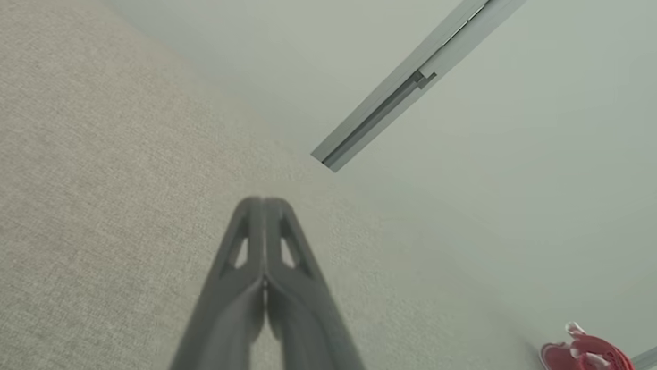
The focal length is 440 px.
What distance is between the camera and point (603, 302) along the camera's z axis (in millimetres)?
1126

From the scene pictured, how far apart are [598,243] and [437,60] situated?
576mm

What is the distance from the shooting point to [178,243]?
0.790ft

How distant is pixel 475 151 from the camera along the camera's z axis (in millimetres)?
861

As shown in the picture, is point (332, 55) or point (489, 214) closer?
point (332, 55)

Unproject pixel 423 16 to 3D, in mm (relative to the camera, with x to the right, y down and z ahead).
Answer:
(148, -266, 712)

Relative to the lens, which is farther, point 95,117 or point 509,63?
point 509,63

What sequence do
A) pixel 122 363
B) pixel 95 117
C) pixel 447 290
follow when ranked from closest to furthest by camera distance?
1. pixel 122 363
2. pixel 95 117
3. pixel 447 290

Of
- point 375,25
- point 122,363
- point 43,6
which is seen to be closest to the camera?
point 122,363

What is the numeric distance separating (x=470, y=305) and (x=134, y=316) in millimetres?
408

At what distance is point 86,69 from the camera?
290 mm

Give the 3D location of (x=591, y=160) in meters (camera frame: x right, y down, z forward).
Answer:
(0.494, -0.047, 0.888)

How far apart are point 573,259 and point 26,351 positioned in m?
1.101

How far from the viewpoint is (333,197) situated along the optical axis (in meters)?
0.449

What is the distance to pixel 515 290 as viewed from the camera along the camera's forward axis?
1082 mm

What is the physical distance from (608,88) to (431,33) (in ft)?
1.091

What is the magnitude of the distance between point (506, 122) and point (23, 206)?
79.9cm

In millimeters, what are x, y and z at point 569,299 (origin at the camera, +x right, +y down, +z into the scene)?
(569, 273, 1112)

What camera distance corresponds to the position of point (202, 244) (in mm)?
255

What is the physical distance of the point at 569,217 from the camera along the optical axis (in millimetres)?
965

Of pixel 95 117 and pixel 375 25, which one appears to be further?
pixel 375 25

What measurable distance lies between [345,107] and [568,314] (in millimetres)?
792

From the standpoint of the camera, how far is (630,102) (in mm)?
823
